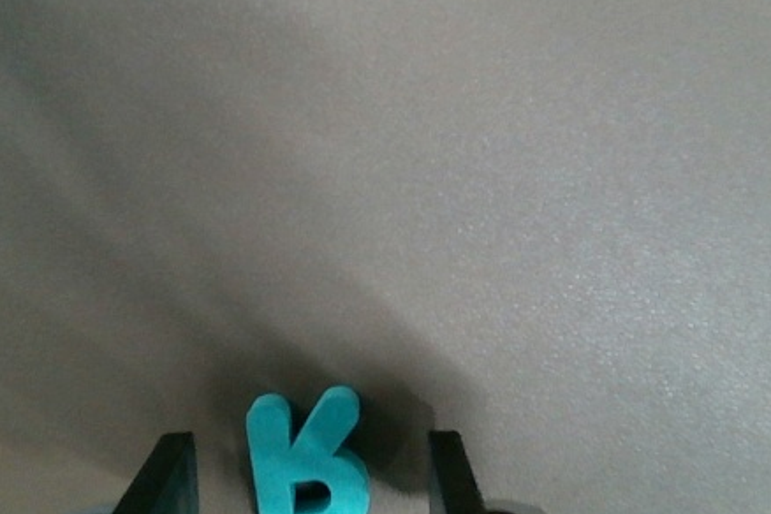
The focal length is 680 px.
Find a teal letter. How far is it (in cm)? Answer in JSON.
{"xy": [310, 481], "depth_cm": 15.5}
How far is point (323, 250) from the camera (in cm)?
15.8
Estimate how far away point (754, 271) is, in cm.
15.7
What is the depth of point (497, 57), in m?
0.15
